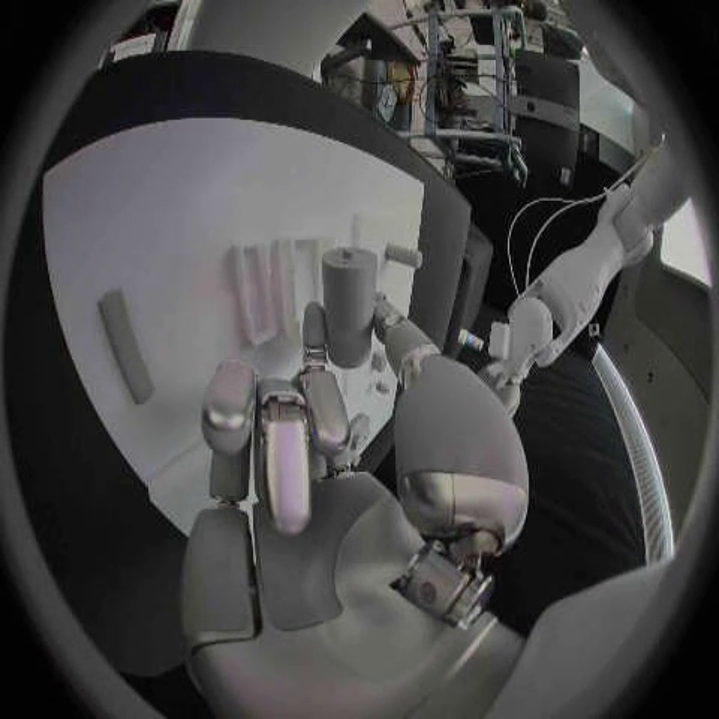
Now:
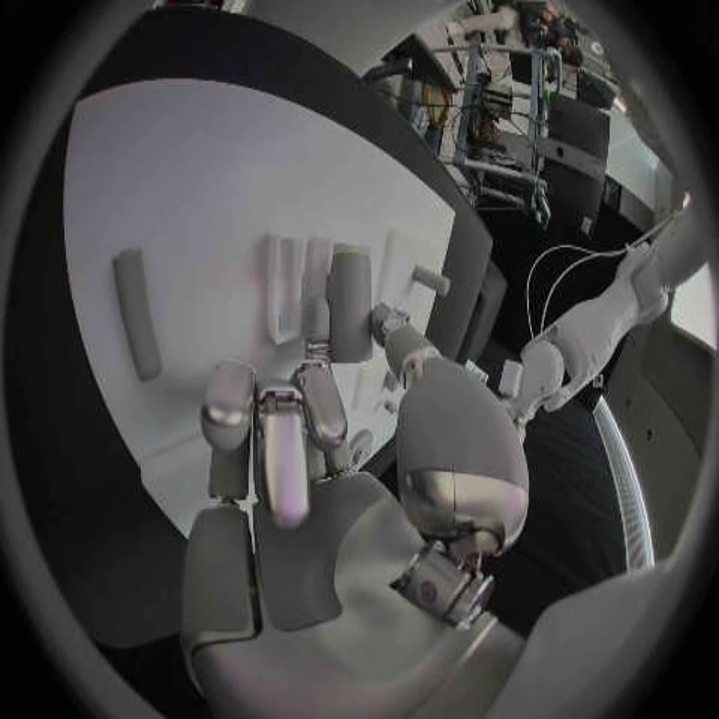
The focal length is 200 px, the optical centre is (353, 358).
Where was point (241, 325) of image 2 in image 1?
[223, 335]
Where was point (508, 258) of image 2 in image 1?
[487, 220]
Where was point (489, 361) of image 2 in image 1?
[481, 328]
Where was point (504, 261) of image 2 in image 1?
[485, 224]
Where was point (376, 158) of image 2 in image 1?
[333, 149]
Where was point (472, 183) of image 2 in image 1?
[447, 152]
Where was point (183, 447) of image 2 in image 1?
[185, 458]
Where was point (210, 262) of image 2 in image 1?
[186, 284]
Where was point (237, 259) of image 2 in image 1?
[210, 275]
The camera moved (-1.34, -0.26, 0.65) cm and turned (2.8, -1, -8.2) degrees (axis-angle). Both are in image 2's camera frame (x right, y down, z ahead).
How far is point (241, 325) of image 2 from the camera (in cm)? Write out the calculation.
In image 1: (223, 335)
Lens distortion: too large to triangulate
Estimated depth ~ 11.3 cm
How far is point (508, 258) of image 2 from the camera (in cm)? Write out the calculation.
In image 1: (487, 220)
Lens distortion: too large to triangulate
Estimated depth ~ 225.1 cm
